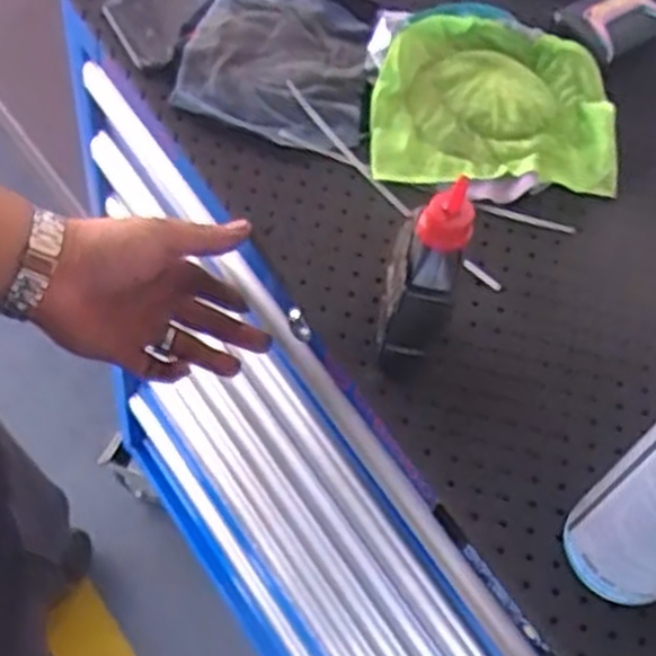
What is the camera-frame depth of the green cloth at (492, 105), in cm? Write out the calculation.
Edges: (369, 105), (614, 105)
True size across the view ≈ 17.4 cm
Size in the image = 614 − 369 = 245 px
Focal length ≈ 900 px
Depth = focal length × true size ÷ size in the image = 900 × 17.4 ÷ 245 = 63.9 cm
